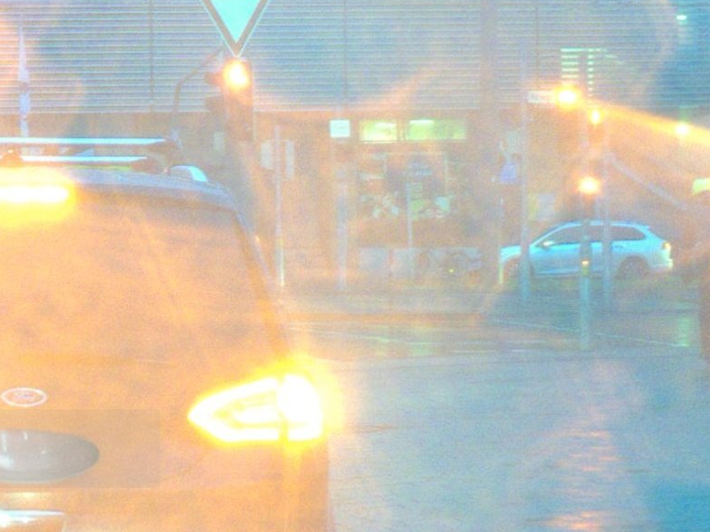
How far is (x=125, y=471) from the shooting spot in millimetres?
8099

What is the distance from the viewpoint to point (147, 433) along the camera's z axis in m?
8.10

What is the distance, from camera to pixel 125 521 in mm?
8076

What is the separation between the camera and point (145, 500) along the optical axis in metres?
8.13

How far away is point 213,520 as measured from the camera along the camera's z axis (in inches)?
322

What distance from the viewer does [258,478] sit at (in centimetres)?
815

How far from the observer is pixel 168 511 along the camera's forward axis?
8160 millimetres
